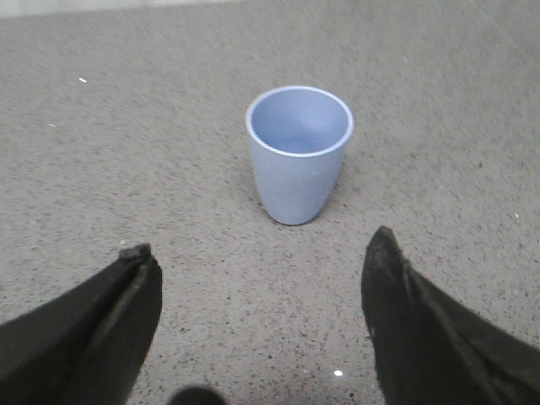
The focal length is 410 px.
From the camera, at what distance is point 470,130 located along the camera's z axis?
17.53 inches

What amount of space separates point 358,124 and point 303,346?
248 millimetres

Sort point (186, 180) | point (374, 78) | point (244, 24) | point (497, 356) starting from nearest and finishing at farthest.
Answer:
point (497, 356)
point (186, 180)
point (374, 78)
point (244, 24)

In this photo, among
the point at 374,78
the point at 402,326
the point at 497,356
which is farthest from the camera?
the point at 374,78

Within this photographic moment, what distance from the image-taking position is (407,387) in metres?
0.089

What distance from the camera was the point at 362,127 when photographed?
0.451m

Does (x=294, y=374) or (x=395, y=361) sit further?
(x=294, y=374)

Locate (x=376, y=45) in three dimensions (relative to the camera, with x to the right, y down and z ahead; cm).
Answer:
(14.1, -18.5, 55.4)

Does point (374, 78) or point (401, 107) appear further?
point (374, 78)

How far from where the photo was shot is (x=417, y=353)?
0.282 feet

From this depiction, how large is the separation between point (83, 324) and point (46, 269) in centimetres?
31.4

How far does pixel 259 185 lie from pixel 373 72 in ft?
0.866

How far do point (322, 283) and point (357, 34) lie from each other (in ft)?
1.245

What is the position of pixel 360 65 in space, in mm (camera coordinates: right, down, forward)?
(114, -150, 525)

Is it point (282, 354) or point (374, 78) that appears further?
point (374, 78)

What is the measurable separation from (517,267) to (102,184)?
37.7cm

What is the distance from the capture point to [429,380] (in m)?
0.081

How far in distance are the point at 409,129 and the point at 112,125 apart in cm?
32.4

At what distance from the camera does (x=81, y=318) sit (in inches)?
2.94

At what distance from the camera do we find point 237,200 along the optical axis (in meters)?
0.389

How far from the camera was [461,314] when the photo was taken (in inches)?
3.19

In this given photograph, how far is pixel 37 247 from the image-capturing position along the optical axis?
359 millimetres

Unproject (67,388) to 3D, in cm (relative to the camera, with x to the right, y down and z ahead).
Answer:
(-3.4, 3.4, 7.0)
